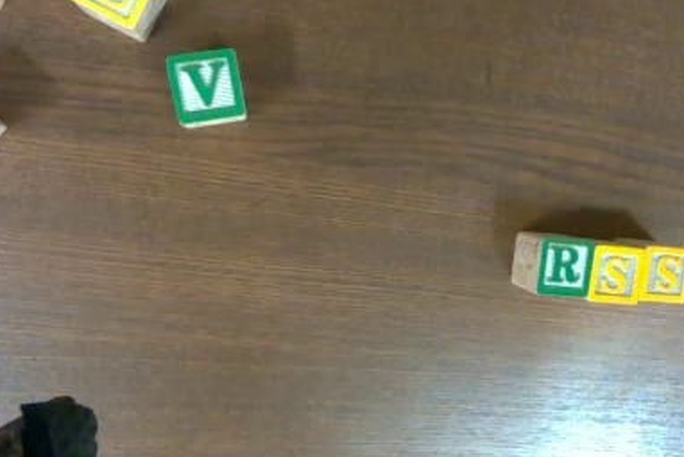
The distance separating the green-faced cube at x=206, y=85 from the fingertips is 20.2cm.
